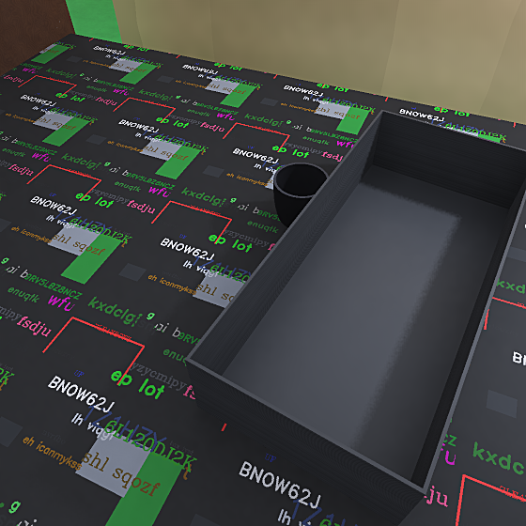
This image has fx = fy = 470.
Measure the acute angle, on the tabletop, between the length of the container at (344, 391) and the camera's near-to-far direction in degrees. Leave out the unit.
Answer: 31
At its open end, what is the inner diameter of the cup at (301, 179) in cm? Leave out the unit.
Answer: 5
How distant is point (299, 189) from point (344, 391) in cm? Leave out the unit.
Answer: 23
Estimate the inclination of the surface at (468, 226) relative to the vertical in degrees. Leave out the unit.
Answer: 90
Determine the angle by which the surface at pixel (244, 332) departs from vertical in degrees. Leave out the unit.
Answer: 0
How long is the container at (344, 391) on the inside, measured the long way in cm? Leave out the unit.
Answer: 36
